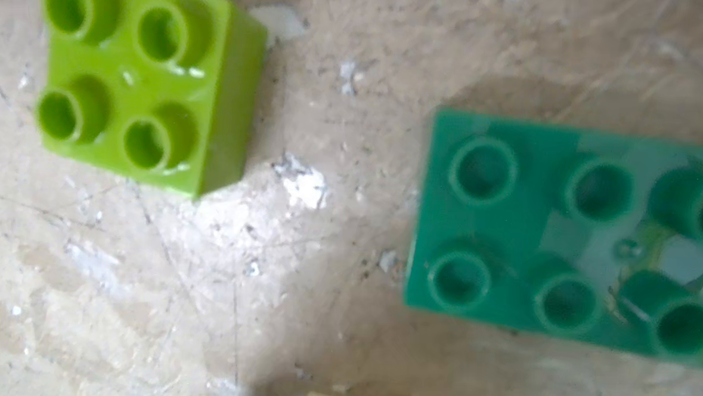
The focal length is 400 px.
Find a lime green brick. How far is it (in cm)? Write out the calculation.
Location: (676, 252)
Opposite edges: (640, 354), (674, 143)
Span in pixels = √((674 - 640)² + (354 - 143)²) = 214 px
Actual span ≈ 3.0 cm
Distance = focal length · actual span / span in pixels = 400 · 3.0 / 214 = 5.6 cm
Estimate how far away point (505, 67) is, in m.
0.076
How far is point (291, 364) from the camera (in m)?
0.099
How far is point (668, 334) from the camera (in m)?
0.061
